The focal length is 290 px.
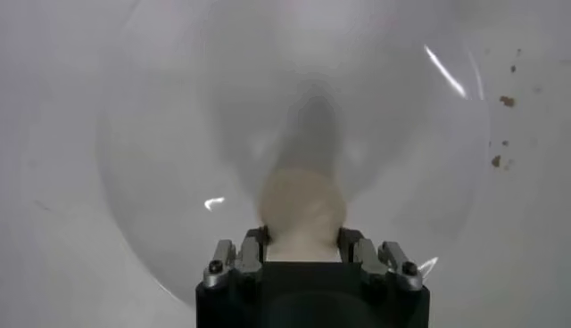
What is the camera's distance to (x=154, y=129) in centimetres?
23.5

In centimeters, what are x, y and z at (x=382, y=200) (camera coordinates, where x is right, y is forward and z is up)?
(8.5, 26.5, -3.2)

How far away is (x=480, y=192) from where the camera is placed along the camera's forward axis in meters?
0.278

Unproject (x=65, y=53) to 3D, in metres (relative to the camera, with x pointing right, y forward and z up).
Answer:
(-0.182, 0.235, 0.091)

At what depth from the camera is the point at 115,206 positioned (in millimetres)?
239

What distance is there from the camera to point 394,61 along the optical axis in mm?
243

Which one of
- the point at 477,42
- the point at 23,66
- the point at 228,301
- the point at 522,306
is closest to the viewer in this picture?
the point at 228,301

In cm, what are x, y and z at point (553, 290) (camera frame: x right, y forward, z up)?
(27.0, 29.6, -12.7)

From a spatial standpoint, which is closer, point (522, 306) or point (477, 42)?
point (477, 42)

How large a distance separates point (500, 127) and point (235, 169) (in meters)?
0.249

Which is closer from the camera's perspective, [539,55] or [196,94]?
[196,94]

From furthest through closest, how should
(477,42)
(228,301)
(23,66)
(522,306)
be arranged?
(522,306) → (477,42) → (23,66) → (228,301)

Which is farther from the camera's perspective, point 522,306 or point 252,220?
point 522,306

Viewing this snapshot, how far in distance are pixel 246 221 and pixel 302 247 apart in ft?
0.191

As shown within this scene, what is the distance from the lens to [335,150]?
258mm

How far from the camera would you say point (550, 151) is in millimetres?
281

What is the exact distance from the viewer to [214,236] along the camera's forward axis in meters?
0.255

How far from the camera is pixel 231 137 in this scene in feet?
0.813

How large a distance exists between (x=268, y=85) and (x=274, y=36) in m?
0.040

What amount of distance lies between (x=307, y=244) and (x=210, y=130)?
12.2 centimetres

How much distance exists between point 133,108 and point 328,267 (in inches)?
7.41

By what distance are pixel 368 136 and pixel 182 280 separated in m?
0.205

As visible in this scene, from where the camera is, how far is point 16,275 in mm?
250
